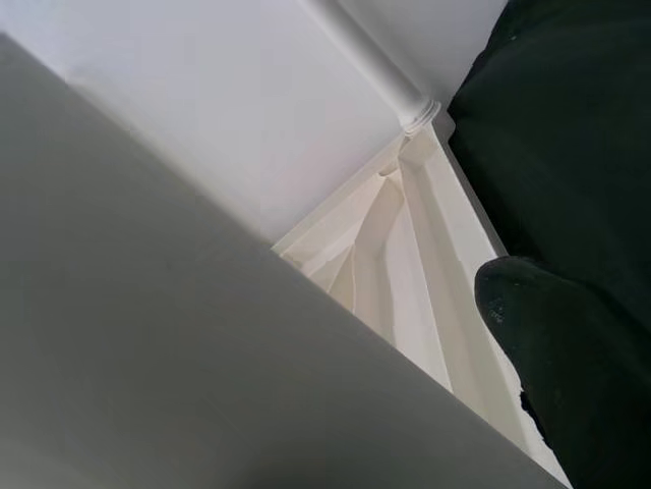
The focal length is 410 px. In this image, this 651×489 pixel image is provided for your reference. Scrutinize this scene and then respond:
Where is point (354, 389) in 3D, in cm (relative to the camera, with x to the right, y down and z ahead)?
(0.6, 2.9, 8.0)

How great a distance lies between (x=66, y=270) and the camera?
2.52 inches

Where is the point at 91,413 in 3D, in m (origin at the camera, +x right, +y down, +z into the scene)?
(-0.032, 0.024, 0.056)

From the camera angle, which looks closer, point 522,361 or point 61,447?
point 61,447

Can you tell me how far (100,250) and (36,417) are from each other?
26mm

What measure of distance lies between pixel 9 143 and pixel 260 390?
0.059 metres

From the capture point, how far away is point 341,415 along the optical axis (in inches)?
3.08

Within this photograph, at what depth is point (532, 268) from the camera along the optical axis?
0.303ft

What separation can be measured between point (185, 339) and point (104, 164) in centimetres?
3.9

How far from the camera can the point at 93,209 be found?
0.068m

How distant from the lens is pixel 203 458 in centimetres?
6.5

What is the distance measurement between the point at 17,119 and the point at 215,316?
0.198 feet

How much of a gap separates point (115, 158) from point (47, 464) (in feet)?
0.182

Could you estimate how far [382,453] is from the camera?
79 mm

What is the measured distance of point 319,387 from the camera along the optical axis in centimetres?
7.2

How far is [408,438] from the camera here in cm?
8.3

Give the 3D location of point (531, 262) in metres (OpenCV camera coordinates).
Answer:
(0.050, 0.006, 0.099)

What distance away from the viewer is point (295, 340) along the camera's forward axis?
0.072m

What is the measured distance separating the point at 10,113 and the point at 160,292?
0.053 metres
